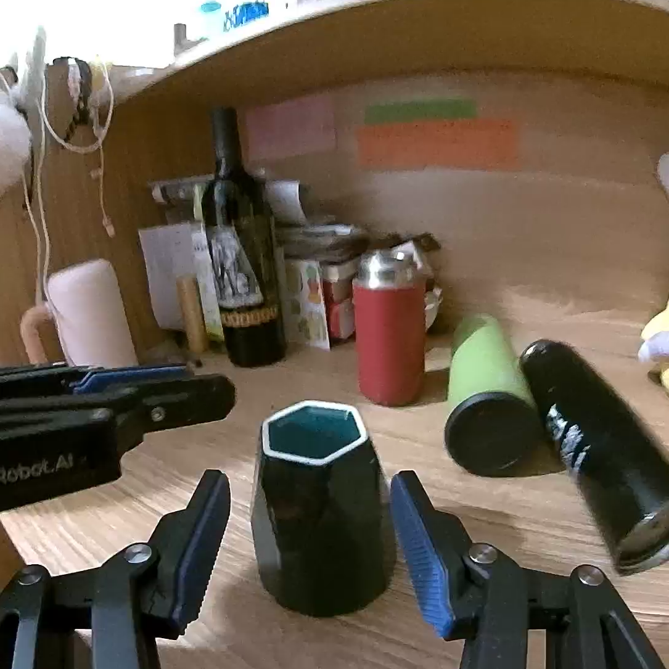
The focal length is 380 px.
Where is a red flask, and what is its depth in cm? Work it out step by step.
Position in the image: (389, 341)
Opposite edges: (391, 248), (391, 406)
Span in pixels = 406 - 248 = 158 px
Real span: about 13.5 cm
Depth = focal length * real span / span in pixels = 380 * 13.5 / 158 = 32.5 cm
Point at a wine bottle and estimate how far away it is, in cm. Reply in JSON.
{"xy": [244, 267], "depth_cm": 37.9}
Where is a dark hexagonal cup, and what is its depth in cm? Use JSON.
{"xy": [321, 520], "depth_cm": 14.1}
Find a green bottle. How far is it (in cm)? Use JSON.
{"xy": [488, 397], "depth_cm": 21.3}
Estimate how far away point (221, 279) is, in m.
0.389
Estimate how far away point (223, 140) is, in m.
0.334
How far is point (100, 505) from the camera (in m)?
0.247
